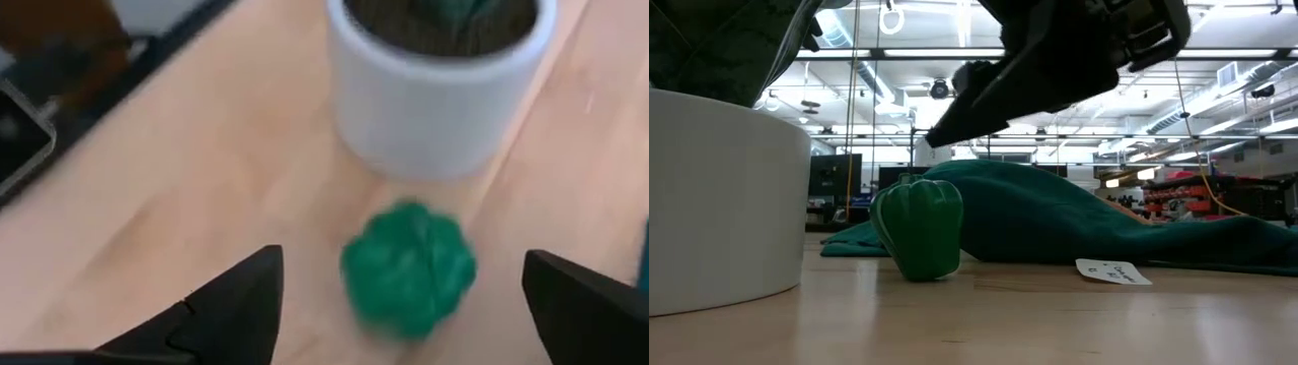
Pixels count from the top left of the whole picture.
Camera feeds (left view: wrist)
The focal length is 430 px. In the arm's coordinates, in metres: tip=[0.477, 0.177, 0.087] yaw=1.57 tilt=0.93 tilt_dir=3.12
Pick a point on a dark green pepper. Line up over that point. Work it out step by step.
Dark green pepper: at (407, 270)
Spot straight below the gripper: (388, 316)
Gap right in the picture: about 0.006 m
Gap up in the picture: about 0.012 m
Picture right, in the arm's axes = (cos(yaw), sin(yaw)) = (cos(1.57), sin(1.57)) = (0.001, 1.000)
Picture up, in the arm's axes = (-sin(yaw), cos(yaw)) = (-1.000, 0.001)
Move = gap right * picture right + gap up * picture up = 0.006 * (0.001, 1.000) + 0.012 * (-1.000, 0.001) = (-0.012, 0.006) m
Target = tip + move = (0.477, 0.177) + (-0.012, 0.006) = (0.465, 0.183) m
Distance to move = sqrt((-0.012)^2 + 0.006^2) = 0.013 m
Already lined up (within 0.02 m)? 0.013 < 0.02, so yes
